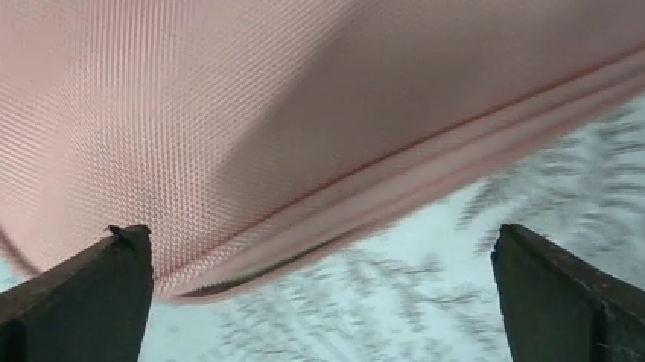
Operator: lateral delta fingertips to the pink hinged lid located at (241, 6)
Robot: Looks like 2.1 centimetres to the left.
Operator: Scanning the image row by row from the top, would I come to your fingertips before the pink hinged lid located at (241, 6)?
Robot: No.
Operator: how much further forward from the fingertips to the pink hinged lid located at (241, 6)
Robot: That'd be 5.8 centimetres.
